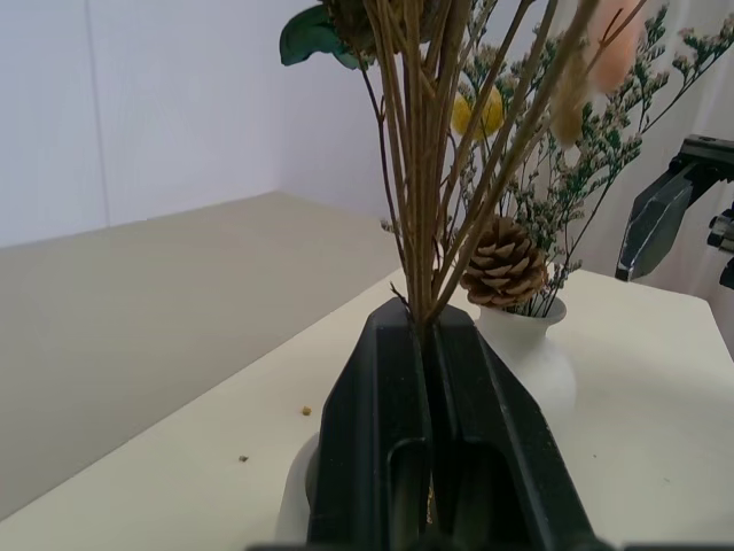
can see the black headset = false
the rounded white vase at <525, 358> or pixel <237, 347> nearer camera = the rounded white vase at <525, 358>
